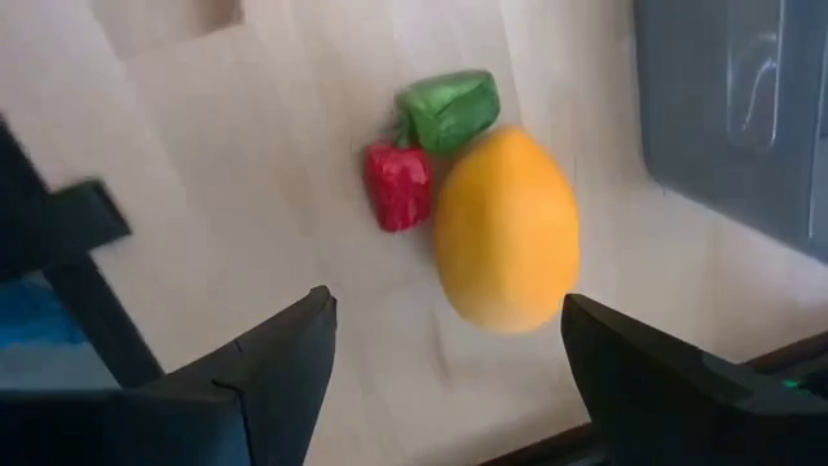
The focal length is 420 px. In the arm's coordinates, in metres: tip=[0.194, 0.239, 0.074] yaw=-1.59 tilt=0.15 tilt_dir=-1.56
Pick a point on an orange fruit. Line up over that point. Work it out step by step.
Orange fruit: at (509, 232)
Spot straight below the gripper: (433, 253)
Gap right in the image ≈ 0.021 m
Gap up in the image ≈ 0.011 m
Image right, in the arm's axes = (cos(yaw), sin(yaw)) = (cos(-1.59), sin(-1.59)) = (-0.019, -1.000)
Image up, in the arm's axes = (-sin(yaw), cos(yaw)) = (1.000, -0.019)
Move = gap right · image right + gap up · image up = 0.021 · (-0.019, -1.000) + 0.011 · (1.000, -0.019) = (0.011, -0.021) m
Target = tip + move = (0.194, 0.239) + (0.011, -0.021) = (0.205, 0.218) m
Distance to move = √(0.011² + (-0.021)²) = 0.024 m
Lined up already (within 0.02 m)? 0.024 ≥ 0.02, so no
